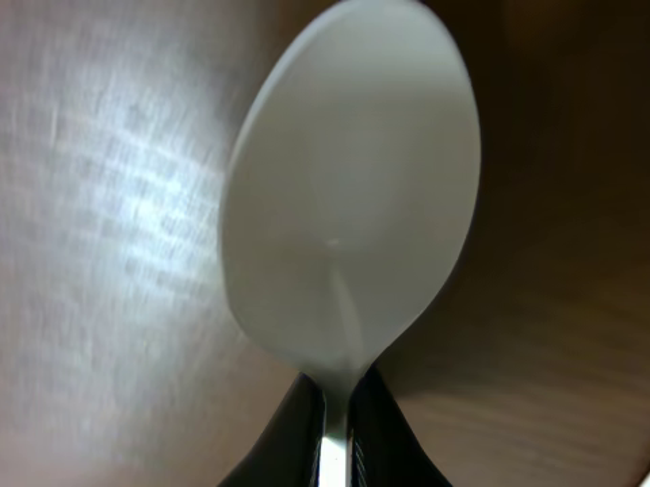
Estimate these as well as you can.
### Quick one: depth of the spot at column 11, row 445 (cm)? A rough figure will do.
About 11 cm

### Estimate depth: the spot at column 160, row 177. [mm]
About 72 mm

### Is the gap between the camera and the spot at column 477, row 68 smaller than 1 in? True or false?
False

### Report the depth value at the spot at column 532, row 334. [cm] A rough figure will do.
About 9 cm

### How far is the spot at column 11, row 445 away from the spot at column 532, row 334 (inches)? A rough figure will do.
About 5 in

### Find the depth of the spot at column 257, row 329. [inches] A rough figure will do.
About 3 in

